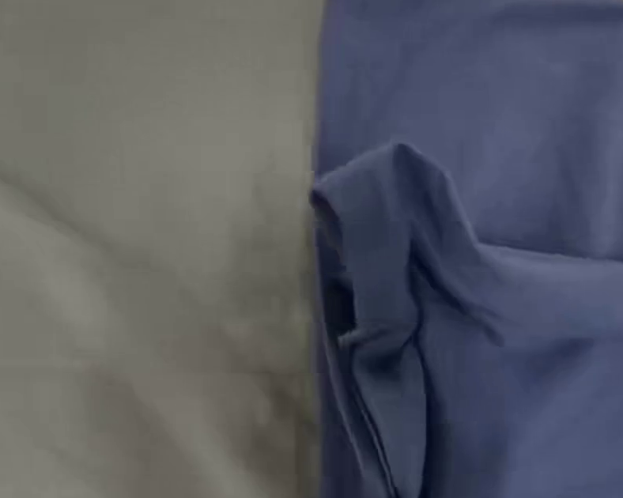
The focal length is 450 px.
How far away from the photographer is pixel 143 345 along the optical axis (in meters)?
0.146

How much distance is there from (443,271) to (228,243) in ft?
0.253

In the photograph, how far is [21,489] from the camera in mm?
123

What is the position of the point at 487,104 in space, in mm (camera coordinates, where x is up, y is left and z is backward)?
(69, -77, -190)

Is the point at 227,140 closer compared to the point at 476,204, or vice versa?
the point at 476,204

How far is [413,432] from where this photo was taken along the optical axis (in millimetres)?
127

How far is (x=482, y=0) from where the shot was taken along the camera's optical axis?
220 mm

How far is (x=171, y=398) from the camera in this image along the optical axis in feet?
0.447

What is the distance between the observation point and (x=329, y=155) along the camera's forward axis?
18.1 centimetres

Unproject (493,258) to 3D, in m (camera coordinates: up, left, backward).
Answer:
(-0.002, -0.061, -0.143)

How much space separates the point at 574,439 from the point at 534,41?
201mm

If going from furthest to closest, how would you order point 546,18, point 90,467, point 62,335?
point 546,18, point 62,335, point 90,467

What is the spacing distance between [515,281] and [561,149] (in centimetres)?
8.0

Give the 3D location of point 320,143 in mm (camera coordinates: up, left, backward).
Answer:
(44, -3, -185)

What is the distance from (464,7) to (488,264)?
0.161 metres

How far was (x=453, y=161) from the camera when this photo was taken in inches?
6.94

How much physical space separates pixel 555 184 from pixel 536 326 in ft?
0.218

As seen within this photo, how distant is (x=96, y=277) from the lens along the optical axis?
160 mm

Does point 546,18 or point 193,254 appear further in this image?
point 546,18

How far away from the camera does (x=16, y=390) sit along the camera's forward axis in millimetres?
140

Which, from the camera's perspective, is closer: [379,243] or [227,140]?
[379,243]

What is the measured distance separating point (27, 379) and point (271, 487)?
0.325 feet

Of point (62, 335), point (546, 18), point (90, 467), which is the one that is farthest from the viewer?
point (546, 18)
